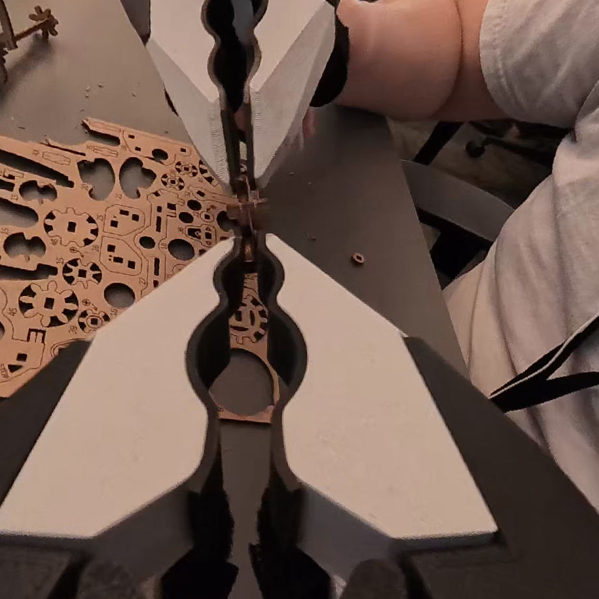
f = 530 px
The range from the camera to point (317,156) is 36.0 cm.
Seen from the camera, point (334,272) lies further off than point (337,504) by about 23.0 cm.
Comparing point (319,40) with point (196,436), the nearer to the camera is point (196,436).
